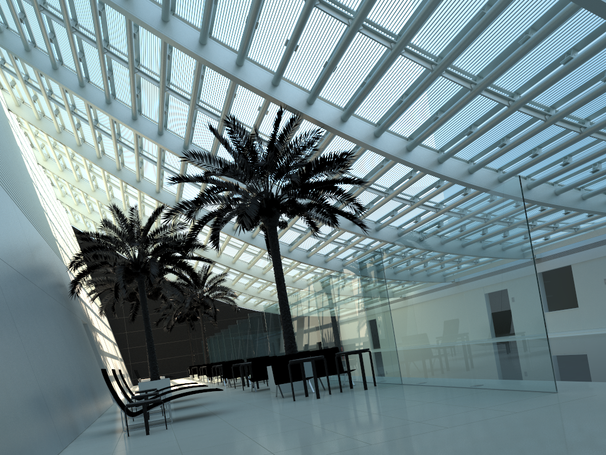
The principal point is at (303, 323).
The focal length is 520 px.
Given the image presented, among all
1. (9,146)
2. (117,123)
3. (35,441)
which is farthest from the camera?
(117,123)

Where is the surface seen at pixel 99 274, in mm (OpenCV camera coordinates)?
(-15918, -3835, 40402)

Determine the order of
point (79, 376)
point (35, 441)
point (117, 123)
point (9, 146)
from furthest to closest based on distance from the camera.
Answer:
point (117, 123)
point (9, 146)
point (79, 376)
point (35, 441)

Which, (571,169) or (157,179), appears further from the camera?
(157,179)

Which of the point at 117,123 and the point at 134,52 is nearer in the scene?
the point at 134,52

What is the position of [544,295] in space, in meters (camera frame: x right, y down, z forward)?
(10.45, -1.22, 22.30)

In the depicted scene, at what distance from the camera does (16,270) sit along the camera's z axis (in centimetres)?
969

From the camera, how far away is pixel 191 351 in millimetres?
38798

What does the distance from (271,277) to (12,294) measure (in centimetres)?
2302

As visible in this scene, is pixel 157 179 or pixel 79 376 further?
pixel 157 179

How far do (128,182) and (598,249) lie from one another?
1968 centimetres

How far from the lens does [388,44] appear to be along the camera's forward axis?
1033 cm

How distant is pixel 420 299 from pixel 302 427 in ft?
11.6

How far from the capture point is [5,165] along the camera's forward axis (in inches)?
549

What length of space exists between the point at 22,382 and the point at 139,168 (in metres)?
17.1

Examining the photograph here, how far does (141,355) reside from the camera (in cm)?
4075

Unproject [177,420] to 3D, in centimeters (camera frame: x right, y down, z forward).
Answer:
(-233, 180, 961)

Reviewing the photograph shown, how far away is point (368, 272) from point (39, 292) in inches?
284

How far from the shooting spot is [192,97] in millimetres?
14664

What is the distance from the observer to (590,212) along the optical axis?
50.4 ft

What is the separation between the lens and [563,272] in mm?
24599

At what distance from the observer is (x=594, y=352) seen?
10789 millimetres

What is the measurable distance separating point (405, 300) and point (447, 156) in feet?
19.8
